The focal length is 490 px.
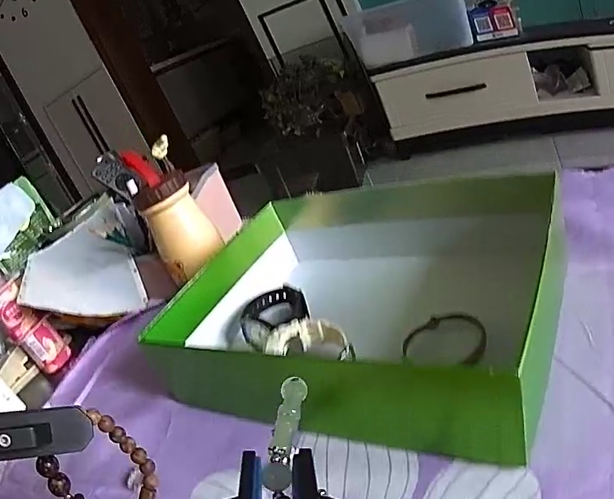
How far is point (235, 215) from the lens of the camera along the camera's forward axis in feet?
2.21

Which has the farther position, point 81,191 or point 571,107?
point 81,191

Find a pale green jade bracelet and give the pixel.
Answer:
(291,416)

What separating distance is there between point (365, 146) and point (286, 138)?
1.118ft

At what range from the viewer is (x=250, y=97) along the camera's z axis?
12.600ft

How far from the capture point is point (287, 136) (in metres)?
2.10

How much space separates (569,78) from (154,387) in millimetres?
1826

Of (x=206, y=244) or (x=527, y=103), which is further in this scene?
(x=527, y=103)

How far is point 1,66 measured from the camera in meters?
2.70

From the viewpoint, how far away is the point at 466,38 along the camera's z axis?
1.64 m

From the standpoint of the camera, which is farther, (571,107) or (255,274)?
(571,107)

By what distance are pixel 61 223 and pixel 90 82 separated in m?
2.33

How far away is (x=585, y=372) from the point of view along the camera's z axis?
0.26 metres

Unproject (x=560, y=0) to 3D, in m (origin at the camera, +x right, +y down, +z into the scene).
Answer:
(1.035, -1.082, 1.620)

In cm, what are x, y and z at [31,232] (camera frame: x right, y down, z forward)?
(-43.8, -4.4, 69.3)

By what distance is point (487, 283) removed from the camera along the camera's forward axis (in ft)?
1.19

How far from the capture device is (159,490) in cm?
29.8

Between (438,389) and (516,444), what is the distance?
0.170 ft
